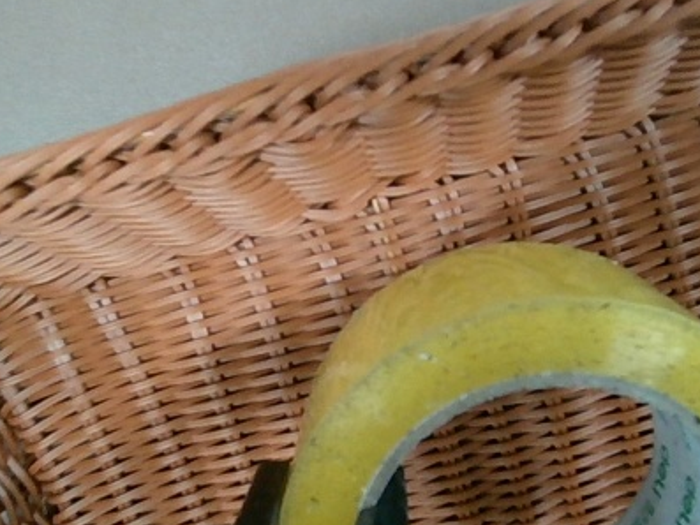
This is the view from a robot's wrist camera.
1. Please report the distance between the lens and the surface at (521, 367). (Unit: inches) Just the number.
4.7
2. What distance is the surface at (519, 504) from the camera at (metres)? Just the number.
0.229
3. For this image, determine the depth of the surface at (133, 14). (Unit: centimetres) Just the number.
21.4
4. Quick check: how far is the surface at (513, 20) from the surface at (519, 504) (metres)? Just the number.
0.159
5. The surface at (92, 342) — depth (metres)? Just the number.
0.227
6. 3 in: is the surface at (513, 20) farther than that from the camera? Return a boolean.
True
